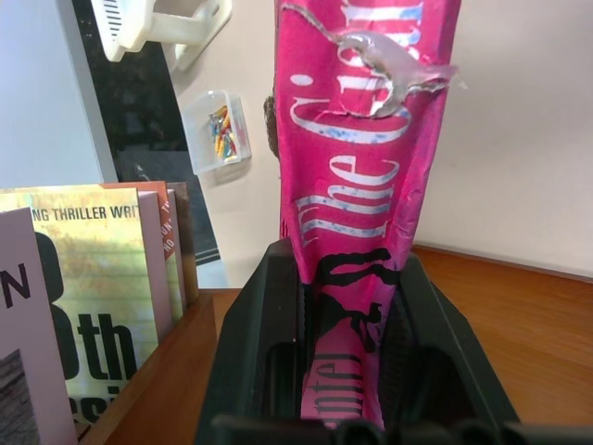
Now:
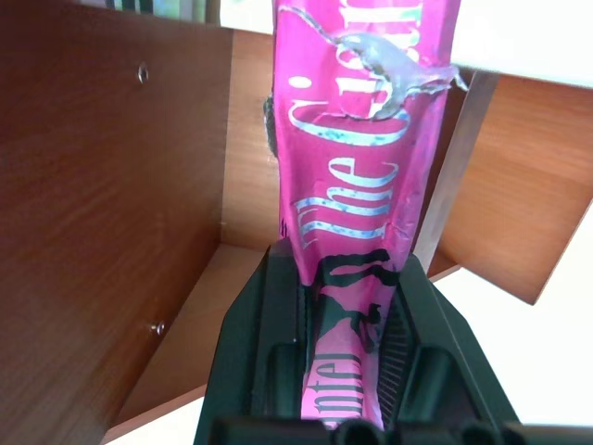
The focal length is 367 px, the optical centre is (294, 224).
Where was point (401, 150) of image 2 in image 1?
moved
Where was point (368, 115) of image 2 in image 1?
moved
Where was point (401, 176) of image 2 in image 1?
moved
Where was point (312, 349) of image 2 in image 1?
moved
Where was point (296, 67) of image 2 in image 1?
moved
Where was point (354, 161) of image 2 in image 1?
moved
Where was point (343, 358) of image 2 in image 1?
moved
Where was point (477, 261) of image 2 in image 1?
out of view
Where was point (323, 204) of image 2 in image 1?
moved
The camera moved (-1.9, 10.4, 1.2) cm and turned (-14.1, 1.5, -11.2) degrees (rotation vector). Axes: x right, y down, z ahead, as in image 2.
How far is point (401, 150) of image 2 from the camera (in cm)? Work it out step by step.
Match in image 1: it moved, so can't triangulate
Depth ≈ 6.2 cm
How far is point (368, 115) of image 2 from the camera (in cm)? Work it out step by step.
Match in image 1: it moved, so can't triangulate
Depth ≈ 6.0 cm
